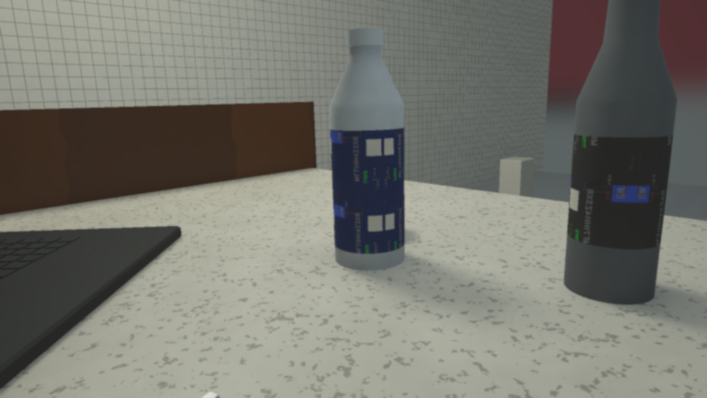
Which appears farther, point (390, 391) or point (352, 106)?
point (352, 106)

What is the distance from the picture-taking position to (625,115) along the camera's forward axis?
293 millimetres

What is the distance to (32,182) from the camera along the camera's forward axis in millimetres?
667

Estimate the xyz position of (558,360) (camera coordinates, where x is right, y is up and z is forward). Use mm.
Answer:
(113, -89, 252)

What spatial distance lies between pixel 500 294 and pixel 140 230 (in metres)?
0.377

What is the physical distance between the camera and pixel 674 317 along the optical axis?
296mm

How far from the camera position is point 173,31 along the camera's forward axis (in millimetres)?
2292

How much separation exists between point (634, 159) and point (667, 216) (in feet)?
1.012

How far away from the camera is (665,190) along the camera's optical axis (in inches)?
12.09

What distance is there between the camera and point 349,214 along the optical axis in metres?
0.388

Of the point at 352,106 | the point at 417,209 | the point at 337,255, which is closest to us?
the point at 352,106

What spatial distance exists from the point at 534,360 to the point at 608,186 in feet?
0.430

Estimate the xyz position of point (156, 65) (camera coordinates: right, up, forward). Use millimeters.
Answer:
(-972, 661, 2260)

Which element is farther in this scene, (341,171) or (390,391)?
(341,171)

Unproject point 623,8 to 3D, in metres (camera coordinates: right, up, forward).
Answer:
(0.174, 0.123, 0.295)

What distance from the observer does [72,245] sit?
45.1 centimetres

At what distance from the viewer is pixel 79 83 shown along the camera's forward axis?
2055mm

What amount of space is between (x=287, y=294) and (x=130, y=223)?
33.1 centimetres

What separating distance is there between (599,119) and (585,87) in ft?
0.096

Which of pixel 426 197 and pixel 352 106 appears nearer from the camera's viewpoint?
pixel 352 106

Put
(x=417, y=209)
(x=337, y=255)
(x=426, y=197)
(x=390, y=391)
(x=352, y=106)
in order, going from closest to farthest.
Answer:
(x=390, y=391) → (x=352, y=106) → (x=337, y=255) → (x=417, y=209) → (x=426, y=197)

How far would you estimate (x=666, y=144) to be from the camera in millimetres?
297

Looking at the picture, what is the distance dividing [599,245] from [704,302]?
0.083 m
